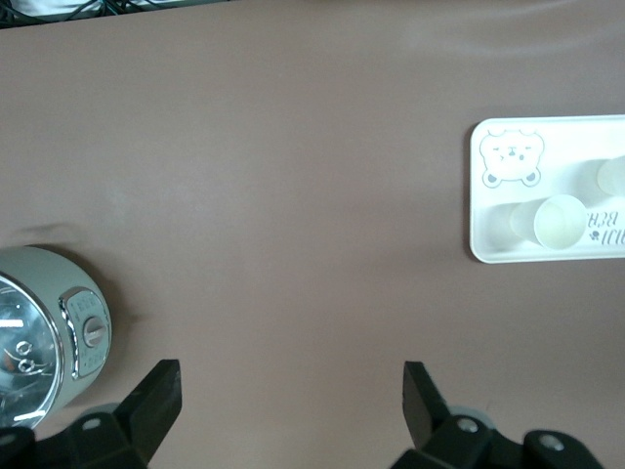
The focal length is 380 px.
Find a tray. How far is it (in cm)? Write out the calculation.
Position in the image: (559, 153)
Edge pixels: (547, 117), (547, 260)
Apparent size = 260 - 117 = 143 px
True size ≈ 22.3 cm
Distance from the camera = focal length × true size / apparent size = 380 × 22.3 / 143 = 59.3 cm
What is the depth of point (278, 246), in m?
0.591
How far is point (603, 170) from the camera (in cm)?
59.1
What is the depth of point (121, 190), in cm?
57.5
